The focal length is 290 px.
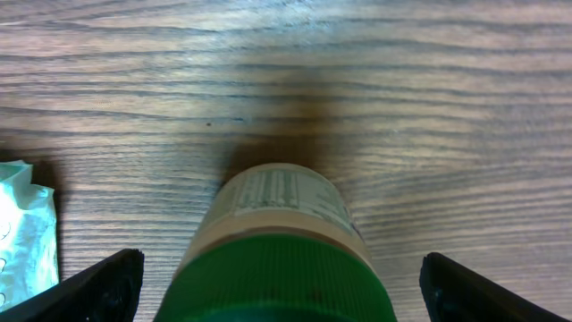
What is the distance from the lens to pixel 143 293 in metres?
0.16

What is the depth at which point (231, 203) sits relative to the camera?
0.312 ft

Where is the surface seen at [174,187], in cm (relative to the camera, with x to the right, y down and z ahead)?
(-5.2, 1.3, 13.8)

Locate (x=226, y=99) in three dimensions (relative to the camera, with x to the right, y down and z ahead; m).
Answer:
(-0.025, -0.026, 0.125)

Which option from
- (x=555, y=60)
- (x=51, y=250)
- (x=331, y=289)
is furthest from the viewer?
(x=51, y=250)

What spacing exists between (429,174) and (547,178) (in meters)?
0.06

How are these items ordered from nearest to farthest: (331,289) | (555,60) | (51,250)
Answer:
1. (331,289)
2. (555,60)
3. (51,250)

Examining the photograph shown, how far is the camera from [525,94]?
0.408 ft

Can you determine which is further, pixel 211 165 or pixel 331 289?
pixel 211 165

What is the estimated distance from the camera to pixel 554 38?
0.386 feet

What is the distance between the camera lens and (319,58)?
0.394 feet

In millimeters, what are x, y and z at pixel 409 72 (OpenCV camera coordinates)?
(53, -37, 122)

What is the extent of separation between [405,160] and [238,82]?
8.3 cm

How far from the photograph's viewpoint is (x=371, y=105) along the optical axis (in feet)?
0.41

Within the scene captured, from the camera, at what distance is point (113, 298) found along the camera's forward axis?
80 millimetres

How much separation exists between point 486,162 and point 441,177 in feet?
0.07

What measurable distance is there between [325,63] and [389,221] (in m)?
0.08

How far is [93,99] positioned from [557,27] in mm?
196

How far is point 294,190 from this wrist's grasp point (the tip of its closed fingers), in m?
0.03

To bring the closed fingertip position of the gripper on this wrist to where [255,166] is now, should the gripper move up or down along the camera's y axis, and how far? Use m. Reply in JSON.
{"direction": "up", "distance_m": 0.032}

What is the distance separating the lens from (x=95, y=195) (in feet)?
0.46

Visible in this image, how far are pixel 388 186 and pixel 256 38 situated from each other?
89 mm

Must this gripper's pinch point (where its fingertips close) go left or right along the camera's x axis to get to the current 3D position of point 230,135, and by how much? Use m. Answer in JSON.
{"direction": "left", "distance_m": 0.024}

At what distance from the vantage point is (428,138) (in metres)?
0.13

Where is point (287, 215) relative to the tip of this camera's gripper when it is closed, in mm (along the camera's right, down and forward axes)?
(1, -19, -13)

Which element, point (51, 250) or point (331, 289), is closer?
point (331, 289)
